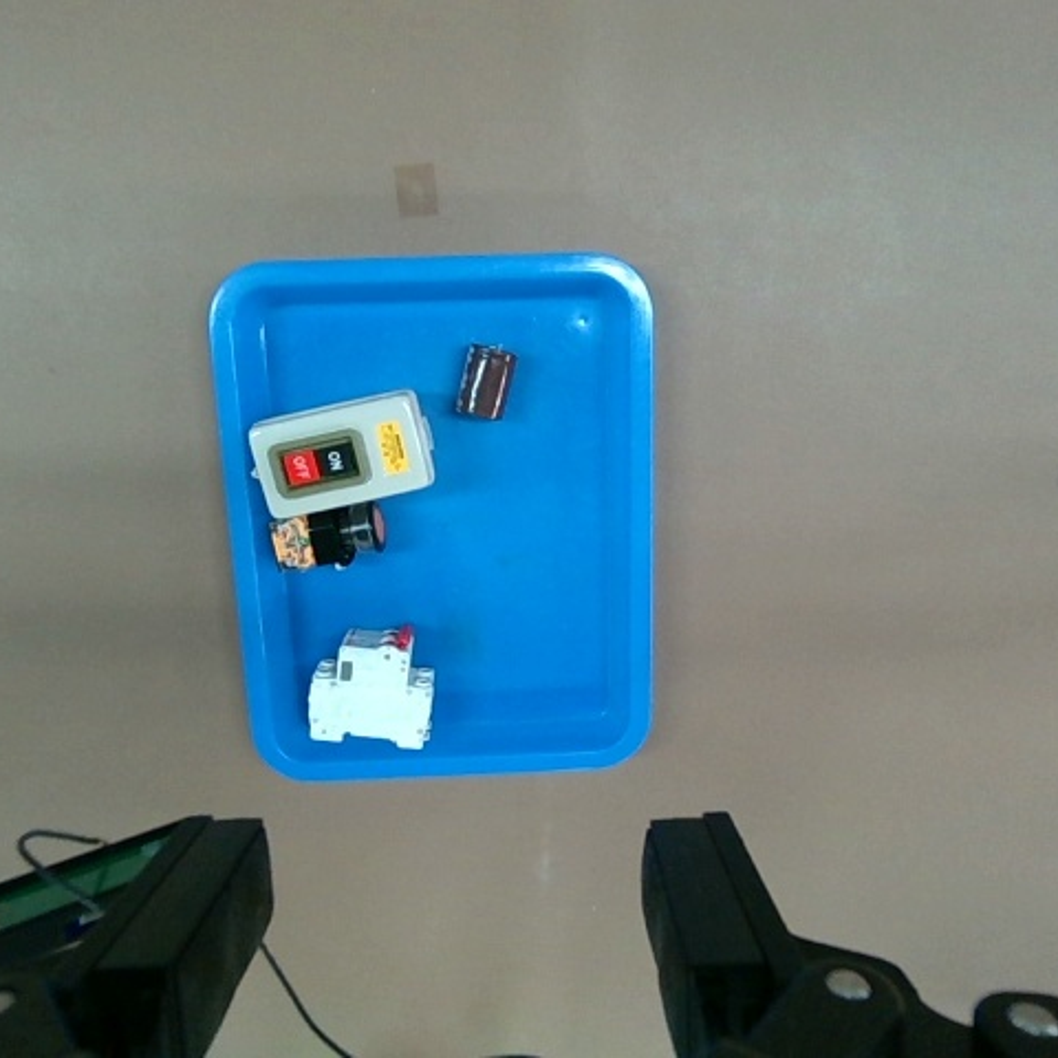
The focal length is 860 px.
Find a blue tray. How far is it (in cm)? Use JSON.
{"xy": [560, 554], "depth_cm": 57.0}
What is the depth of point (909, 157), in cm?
51.8
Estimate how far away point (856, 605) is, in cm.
58.5
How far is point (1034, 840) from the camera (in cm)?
63.4
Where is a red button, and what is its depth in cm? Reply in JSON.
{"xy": [303, 468], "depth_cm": 49.5}
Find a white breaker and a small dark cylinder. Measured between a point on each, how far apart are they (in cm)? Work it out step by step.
White breaker: at (375, 695), depth ~ 54.7 cm
Small dark cylinder: at (488, 382), depth ~ 52.0 cm
Gap across the image ~ 20.8 cm
Depth gap = 54.7 - 52.0 = 2.7 cm
Total distance = sqrt(gap across the image**2 + depth gap**2) = sqrt(20.8**2 + 2.7**2) = 21.0 cm
